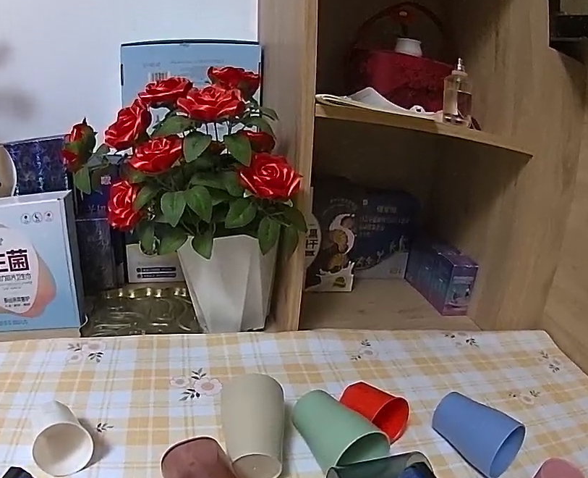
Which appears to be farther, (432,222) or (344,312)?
(432,222)

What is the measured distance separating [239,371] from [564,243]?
0.676m

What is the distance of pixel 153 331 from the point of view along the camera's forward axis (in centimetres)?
71.8

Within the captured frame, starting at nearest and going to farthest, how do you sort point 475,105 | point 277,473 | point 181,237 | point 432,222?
point 277,473
point 181,237
point 475,105
point 432,222

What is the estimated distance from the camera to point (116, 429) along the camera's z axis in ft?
1.463

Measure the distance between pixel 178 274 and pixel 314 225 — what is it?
30.5cm

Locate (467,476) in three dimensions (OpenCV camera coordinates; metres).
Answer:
(0.211, 0.254, 0.431)

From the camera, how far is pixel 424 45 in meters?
0.907

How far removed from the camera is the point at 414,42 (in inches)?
33.01

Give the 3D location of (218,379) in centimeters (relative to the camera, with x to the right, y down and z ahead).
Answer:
(-9.9, 18.7, 56.7)

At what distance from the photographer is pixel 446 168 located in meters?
0.987

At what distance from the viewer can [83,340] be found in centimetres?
62.5

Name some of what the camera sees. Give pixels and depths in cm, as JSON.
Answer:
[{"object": "green cup", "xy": [335, 435], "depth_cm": 40.2}, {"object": "white cup", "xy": [61, 439], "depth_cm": 36.9}, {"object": "blue cup", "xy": [479, 435], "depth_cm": 43.1}, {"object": "red rose pot", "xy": [211, 200], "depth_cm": 56.5}, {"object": "beige cup", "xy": [254, 428], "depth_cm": 40.5}, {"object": "red cup", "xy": [377, 410], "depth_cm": 45.1}]

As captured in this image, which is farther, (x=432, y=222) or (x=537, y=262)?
(x=432, y=222)

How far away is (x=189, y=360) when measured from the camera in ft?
1.980

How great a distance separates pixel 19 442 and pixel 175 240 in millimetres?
340

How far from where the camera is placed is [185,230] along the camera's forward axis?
0.610 meters

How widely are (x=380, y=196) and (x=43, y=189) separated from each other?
0.692 meters
